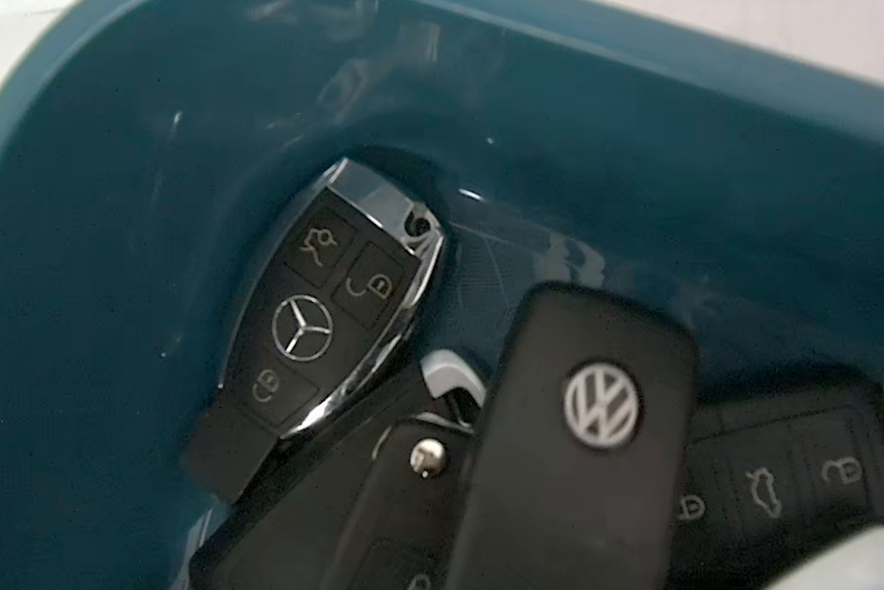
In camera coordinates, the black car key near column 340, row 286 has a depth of 127 millimeters.
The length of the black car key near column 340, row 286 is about 64 millimeters.
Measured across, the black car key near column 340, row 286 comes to 31 millimeters.
